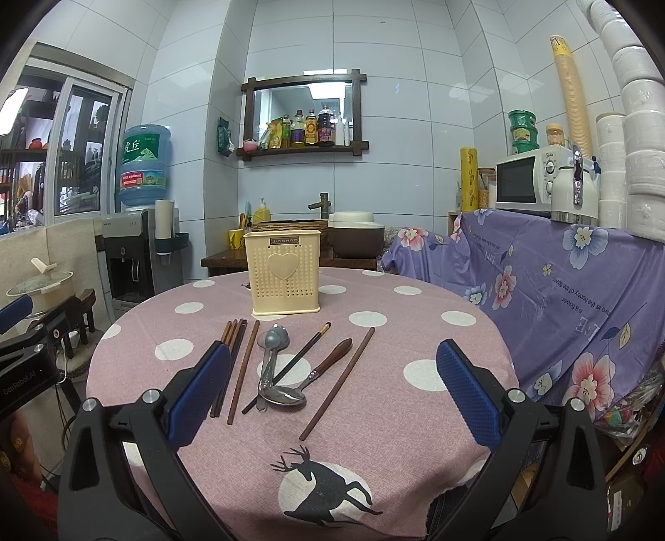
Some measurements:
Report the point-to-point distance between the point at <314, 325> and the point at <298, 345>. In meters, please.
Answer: 0.076 m
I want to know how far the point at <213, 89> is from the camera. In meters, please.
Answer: 0.971 m
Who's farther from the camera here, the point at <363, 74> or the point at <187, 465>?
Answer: the point at <363, 74>
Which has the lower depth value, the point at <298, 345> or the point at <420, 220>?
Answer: the point at <298, 345>
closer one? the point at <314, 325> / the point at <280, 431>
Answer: the point at <280, 431>
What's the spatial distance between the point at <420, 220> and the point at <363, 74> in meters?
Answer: 0.972 m
